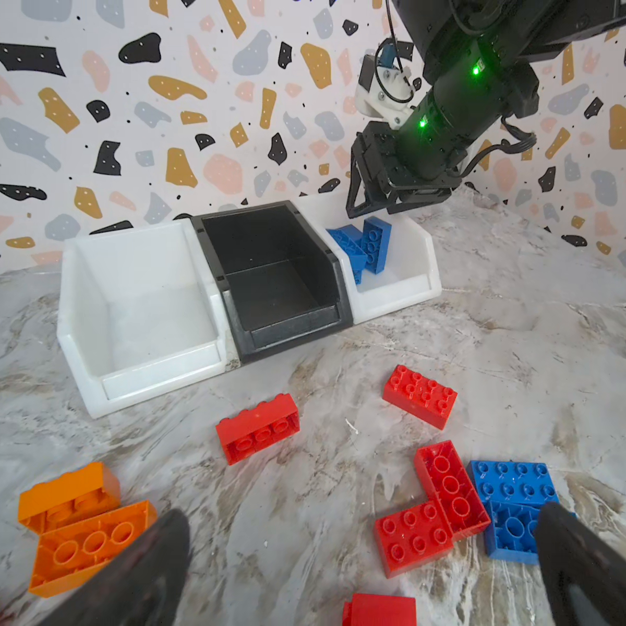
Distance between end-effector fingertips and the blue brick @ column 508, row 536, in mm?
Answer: Around 208mm
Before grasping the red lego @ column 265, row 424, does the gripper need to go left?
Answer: Yes
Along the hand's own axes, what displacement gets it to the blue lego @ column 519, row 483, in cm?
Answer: 12.8cm to the right; 14.0cm down; 13.6cm forward
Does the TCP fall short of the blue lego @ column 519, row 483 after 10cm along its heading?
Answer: Yes
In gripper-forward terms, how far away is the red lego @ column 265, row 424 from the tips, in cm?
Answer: Around 16.1cm
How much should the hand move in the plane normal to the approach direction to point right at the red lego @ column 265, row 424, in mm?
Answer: 75mm to the left; 103mm down
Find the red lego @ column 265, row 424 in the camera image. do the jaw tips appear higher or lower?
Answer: Lower
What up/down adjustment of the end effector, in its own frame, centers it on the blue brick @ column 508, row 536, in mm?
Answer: 147mm down
